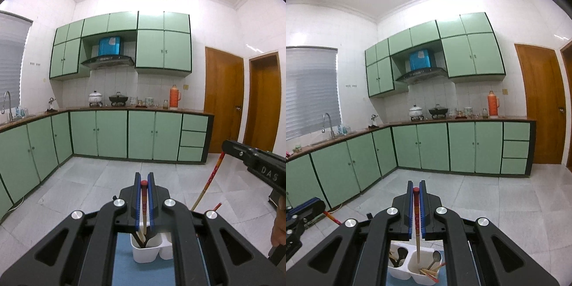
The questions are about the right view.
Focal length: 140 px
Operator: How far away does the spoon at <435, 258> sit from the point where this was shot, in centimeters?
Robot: 22.3 cm.
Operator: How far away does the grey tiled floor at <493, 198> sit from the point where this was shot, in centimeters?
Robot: 125.7 cm.
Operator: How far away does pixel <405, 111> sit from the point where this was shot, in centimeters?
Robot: 257.4 cm.
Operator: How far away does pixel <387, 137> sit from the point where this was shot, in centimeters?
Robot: 207.1 cm.
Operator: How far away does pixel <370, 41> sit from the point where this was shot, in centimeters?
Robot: 213.9 cm.
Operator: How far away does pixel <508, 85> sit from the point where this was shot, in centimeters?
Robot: 173.7 cm.
